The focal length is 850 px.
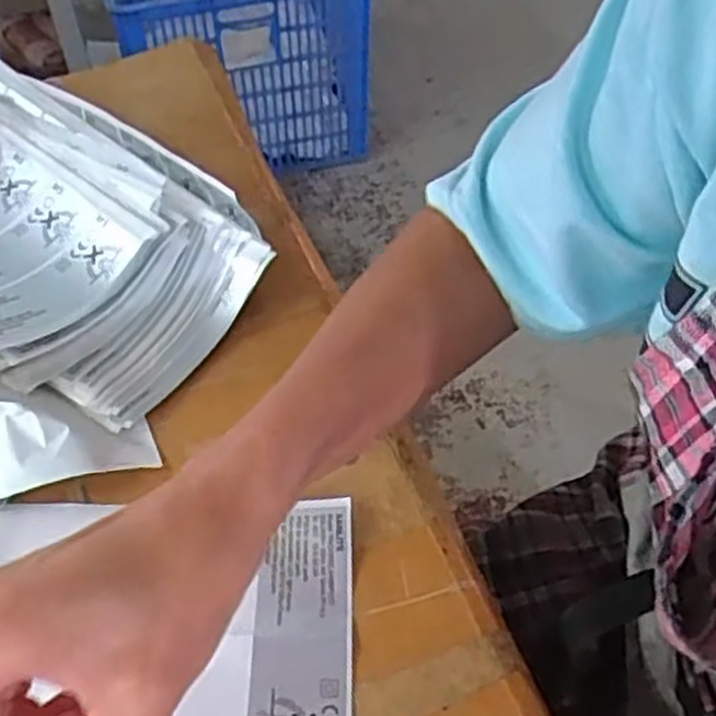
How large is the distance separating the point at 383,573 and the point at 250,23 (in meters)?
1.406

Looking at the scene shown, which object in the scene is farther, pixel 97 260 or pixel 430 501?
pixel 97 260

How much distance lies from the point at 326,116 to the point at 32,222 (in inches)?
54.49

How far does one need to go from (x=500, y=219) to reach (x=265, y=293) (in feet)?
0.518

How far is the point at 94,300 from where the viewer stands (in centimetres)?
44.2

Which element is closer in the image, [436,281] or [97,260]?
[436,281]

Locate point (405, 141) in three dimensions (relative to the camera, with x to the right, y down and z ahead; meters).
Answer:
(0.101, -0.477, 1.899)

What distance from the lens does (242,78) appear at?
1655 millimetres

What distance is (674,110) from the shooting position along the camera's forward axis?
272mm

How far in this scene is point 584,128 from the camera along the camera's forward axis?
1.013 feet

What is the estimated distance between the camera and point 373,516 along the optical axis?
39.4cm

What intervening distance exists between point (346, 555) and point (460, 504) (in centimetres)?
96.0

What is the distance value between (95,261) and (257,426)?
0.702 ft

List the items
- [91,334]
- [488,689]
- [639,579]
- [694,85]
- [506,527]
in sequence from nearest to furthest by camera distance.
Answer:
[694,85], [488,689], [639,579], [91,334], [506,527]

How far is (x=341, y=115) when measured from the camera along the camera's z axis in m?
1.801

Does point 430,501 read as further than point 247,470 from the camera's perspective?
Yes

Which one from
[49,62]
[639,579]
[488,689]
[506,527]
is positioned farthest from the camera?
[49,62]

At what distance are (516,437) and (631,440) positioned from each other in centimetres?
80.1

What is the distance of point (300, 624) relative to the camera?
1.180 feet

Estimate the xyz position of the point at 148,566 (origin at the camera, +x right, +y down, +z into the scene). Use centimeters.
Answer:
(-6.0, 5.9, 23.4)

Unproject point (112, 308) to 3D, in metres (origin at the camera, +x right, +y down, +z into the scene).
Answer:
(-0.132, -0.027, 0.445)

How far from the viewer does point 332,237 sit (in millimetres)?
1688

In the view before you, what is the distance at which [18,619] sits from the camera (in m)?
0.213
